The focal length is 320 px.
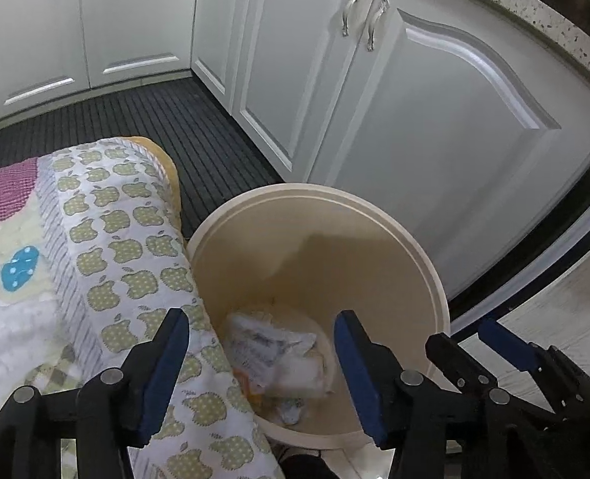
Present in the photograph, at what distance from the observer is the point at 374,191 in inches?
25.20

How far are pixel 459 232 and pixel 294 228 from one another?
0.309 metres

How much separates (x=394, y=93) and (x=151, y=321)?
1.741ft

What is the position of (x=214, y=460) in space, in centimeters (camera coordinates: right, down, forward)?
(-3.6, 10.7, 12.1)

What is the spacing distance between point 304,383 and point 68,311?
0.354 meters

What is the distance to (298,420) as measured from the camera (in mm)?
404

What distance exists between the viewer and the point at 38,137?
2.817ft

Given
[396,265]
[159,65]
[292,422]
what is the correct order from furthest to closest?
[159,65] > [292,422] > [396,265]

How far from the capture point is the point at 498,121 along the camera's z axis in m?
0.365

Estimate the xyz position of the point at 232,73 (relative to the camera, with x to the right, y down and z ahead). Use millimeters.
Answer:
(-197, -559, 939)

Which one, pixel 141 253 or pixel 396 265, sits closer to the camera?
pixel 141 253

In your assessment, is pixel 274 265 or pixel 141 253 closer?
pixel 141 253

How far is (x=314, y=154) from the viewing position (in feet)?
2.505

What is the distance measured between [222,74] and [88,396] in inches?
45.51

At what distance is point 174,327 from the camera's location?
0.099 m

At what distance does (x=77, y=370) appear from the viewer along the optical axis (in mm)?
128

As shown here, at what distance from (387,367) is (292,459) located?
0.524 metres

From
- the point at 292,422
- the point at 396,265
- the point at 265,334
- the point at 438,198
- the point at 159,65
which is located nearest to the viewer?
the point at 396,265

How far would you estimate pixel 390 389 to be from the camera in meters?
0.076

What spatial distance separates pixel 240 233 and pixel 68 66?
121.0 centimetres

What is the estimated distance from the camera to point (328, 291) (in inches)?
18.12

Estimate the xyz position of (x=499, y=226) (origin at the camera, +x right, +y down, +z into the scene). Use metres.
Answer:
(0.324, -0.020, 0.421)

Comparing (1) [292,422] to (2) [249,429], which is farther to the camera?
(1) [292,422]
